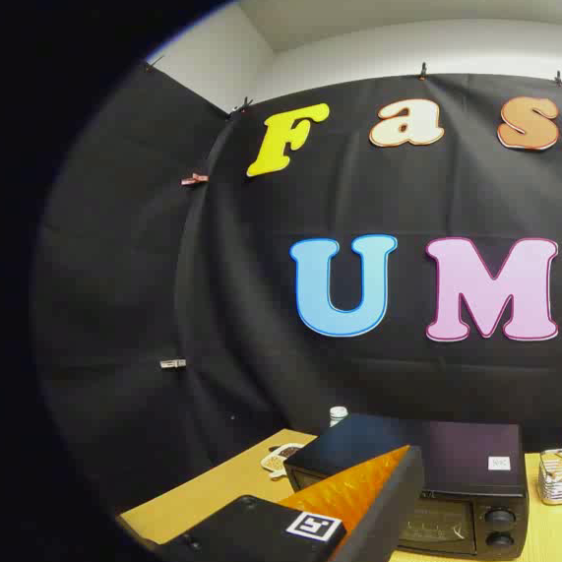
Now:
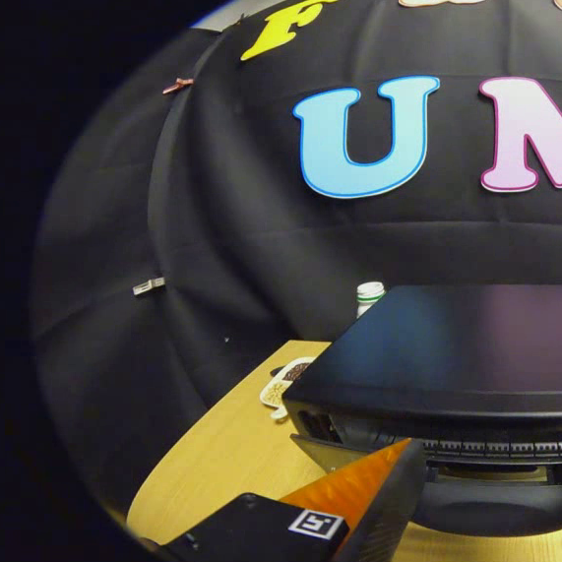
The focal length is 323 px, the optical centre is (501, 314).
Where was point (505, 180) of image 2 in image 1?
[444, 332]
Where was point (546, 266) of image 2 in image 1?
[477, 395]
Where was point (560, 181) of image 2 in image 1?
[487, 332]
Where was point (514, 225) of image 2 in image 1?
[453, 366]
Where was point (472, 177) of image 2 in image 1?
[421, 327]
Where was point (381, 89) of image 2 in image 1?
[354, 244]
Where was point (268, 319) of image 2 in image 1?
[268, 410]
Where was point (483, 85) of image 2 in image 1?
[429, 246]
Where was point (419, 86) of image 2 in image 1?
[382, 245]
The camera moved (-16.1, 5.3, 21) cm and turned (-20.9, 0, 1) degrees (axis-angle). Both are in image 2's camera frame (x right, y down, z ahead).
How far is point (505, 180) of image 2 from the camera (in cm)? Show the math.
In image 1: (444, 332)
Lens distortion: too large to triangulate
Estimated depth: about 59.6 cm
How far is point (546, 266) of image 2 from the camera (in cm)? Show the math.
In image 1: (477, 395)
Lens distortion: too large to triangulate
Estimated depth: about 67.7 cm
